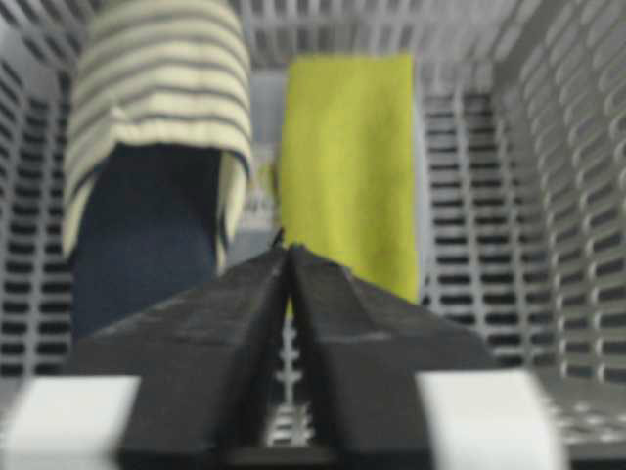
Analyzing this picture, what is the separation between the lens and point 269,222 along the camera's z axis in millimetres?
367

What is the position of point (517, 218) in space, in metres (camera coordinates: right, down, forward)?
(0.138, -0.008, 0.398)

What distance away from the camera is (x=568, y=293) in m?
0.353

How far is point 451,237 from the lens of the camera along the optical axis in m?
0.393

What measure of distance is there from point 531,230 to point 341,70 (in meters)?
0.154

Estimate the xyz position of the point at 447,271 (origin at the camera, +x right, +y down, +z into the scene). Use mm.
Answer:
(89, 25, 381)

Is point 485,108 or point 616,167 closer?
point 616,167

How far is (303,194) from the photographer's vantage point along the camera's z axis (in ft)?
1.160

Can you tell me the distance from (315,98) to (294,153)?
34 millimetres

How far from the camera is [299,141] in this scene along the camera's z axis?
1.171ft

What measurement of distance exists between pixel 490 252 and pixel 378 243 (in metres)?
0.083

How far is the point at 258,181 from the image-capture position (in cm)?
37.5

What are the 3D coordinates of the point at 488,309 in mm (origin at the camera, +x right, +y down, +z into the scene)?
(113, 48, 377)

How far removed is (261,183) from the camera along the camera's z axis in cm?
37.5

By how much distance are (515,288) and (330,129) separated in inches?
5.90

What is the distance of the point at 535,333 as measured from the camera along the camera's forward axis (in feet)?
1.236

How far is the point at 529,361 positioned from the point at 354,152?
164mm

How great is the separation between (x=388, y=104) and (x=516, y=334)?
0.526ft

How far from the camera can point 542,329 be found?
37.1cm
